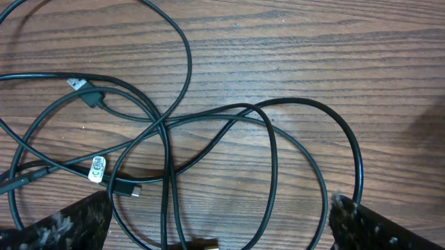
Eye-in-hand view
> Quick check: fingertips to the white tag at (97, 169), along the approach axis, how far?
7.9 cm.
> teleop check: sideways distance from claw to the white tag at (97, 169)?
10.2 cm left.
